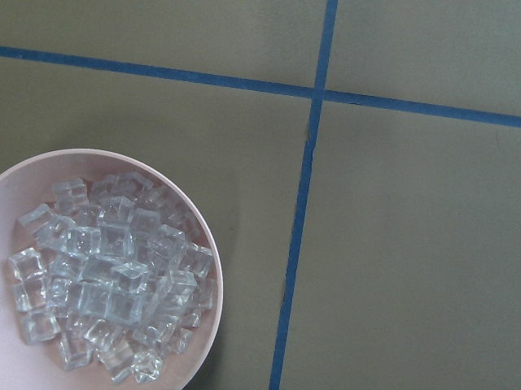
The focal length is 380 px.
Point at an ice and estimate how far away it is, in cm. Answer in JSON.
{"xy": [28, 266], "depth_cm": 32.2}
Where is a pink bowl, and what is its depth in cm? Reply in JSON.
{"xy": [29, 367], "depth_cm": 30.9}
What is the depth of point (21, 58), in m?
0.36
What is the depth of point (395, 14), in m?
0.35
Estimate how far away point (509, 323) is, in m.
0.36
